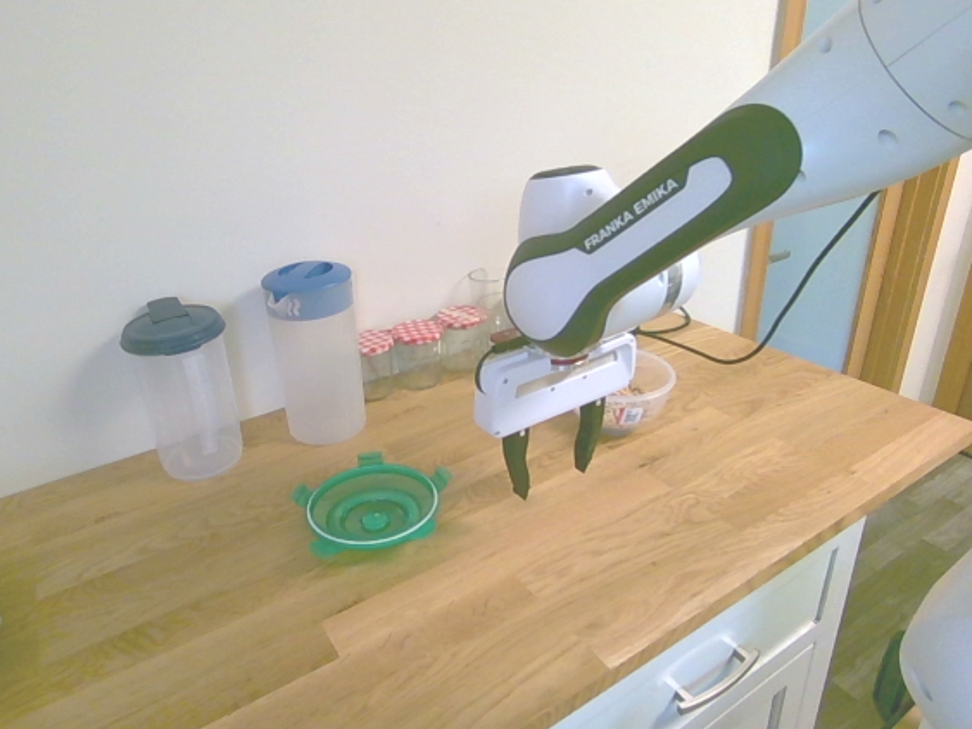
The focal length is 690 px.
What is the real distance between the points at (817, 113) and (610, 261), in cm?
15.3
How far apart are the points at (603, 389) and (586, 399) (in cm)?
2.5
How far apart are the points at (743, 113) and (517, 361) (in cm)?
32.8
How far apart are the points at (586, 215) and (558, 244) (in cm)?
11.3
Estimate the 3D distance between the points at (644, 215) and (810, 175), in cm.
9.9
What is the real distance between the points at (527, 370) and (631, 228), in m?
0.24
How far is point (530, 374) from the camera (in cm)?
69.0
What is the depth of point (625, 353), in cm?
74.8
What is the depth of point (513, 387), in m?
0.69
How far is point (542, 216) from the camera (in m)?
0.64
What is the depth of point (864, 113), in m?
0.38
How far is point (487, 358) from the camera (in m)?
0.68
